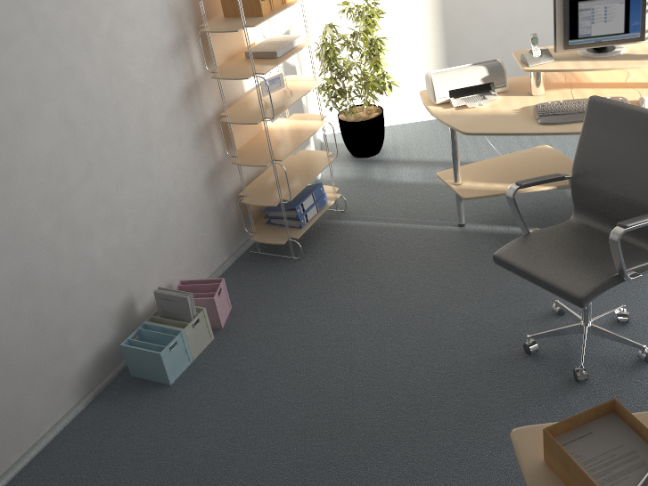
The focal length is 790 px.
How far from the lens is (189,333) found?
3896 millimetres

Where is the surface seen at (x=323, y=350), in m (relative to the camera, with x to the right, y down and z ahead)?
(0.00, 0.52, 3.85)

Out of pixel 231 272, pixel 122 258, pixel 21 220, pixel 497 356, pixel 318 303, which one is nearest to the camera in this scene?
pixel 21 220

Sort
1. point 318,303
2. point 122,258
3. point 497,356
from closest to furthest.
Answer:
point 497,356
point 122,258
point 318,303

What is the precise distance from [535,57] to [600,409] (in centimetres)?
264

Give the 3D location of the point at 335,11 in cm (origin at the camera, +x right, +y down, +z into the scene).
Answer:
(8, -169, 571)

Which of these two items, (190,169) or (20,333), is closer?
(20,333)

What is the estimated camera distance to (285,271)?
4.52 m

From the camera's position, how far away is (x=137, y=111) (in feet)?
12.7

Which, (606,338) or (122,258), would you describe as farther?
(122,258)

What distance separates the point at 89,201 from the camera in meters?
3.68

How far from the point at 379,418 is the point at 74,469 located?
4.31 feet

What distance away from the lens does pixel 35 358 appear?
352 cm

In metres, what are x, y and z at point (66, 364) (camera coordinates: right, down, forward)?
(-1.18, 0.55, 3.68)

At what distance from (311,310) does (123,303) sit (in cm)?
95

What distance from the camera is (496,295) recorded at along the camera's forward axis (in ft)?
13.1

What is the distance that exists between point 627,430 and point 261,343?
7.31 ft

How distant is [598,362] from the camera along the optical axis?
3452mm

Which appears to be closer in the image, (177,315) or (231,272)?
(177,315)

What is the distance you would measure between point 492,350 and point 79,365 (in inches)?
75.7

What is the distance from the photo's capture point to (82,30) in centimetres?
352

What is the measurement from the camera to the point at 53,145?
3.45 metres

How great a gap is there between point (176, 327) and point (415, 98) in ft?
9.72
